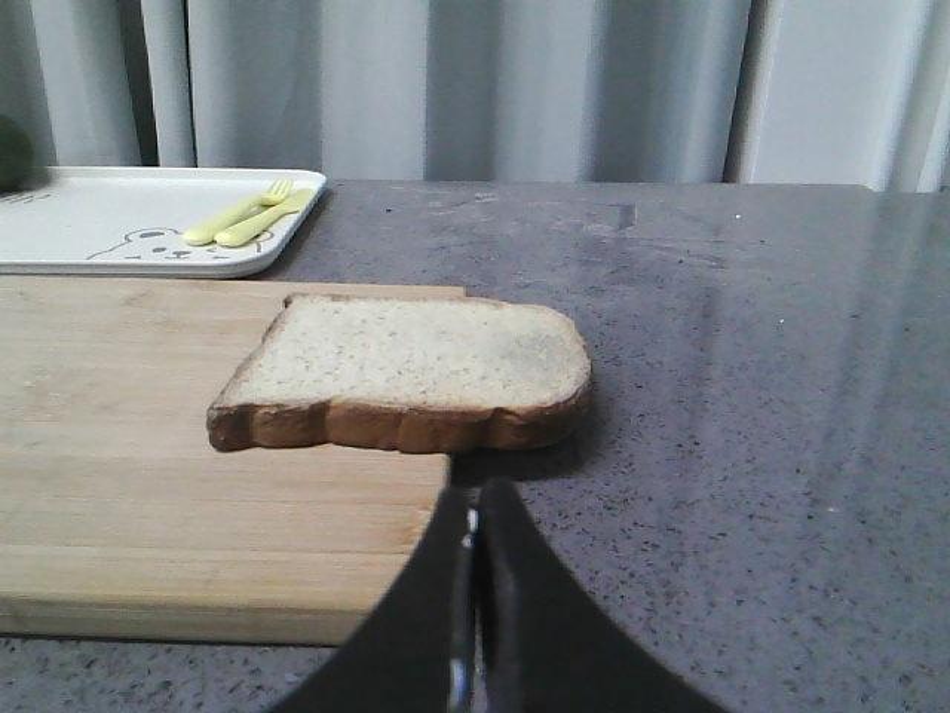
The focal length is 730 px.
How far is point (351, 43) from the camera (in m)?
0.695
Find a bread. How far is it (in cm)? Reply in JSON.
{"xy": [408, 370], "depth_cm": 28.5}
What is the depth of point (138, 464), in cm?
25.5
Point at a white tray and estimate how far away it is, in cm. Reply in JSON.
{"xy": [89, 223], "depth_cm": 55.4}
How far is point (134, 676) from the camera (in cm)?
19.5
